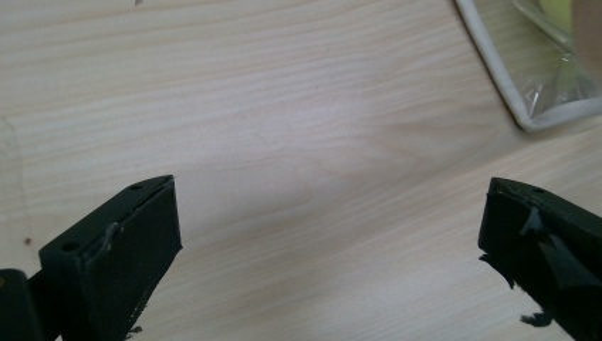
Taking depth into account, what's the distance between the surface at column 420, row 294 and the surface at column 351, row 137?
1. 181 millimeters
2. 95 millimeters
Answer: 2.
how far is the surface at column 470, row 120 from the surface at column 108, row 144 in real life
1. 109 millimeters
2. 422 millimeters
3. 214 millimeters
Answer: 3.
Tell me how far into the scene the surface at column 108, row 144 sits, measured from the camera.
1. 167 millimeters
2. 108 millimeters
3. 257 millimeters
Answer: 1.
